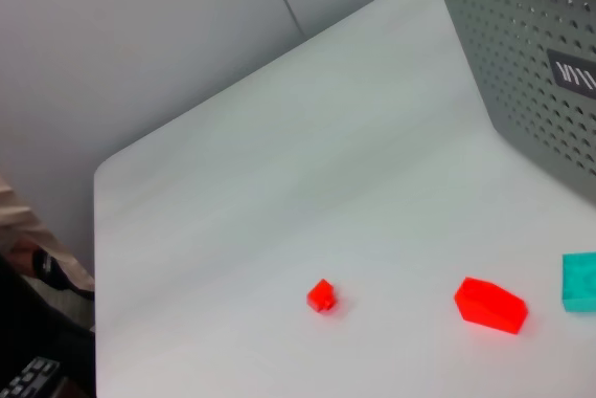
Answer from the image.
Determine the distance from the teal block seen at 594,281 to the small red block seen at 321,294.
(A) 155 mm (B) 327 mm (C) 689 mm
(A)
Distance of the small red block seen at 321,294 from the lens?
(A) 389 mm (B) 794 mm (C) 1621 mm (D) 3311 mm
(A)
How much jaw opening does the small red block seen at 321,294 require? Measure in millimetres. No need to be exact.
17 mm.
